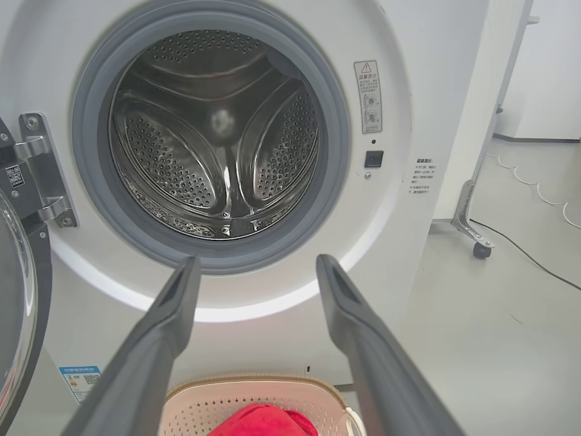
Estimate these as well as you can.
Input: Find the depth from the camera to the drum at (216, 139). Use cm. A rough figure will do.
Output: About 63 cm.
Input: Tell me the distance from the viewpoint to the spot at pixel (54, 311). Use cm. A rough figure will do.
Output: The spot at pixel (54, 311) sits about 36 cm away.
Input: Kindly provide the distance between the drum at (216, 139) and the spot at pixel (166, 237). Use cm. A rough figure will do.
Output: Close to 30 cm.
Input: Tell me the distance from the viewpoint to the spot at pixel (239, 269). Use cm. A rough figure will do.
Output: It's about 41 cm away.
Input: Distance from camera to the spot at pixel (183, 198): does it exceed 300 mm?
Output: yes
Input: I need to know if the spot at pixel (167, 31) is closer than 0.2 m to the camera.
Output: no
